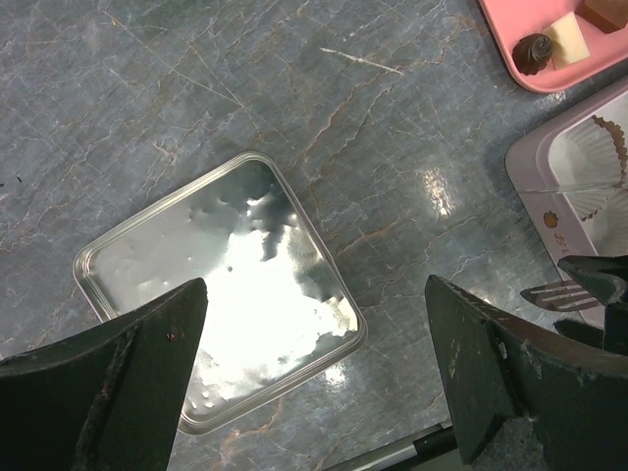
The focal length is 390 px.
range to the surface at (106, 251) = 31.4 cm
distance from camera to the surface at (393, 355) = 33.1 cm
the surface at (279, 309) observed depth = 32.1 cm
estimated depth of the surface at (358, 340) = 32.5 cm
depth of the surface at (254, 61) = 29.9 cm
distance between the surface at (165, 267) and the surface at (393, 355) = 20.7 cm
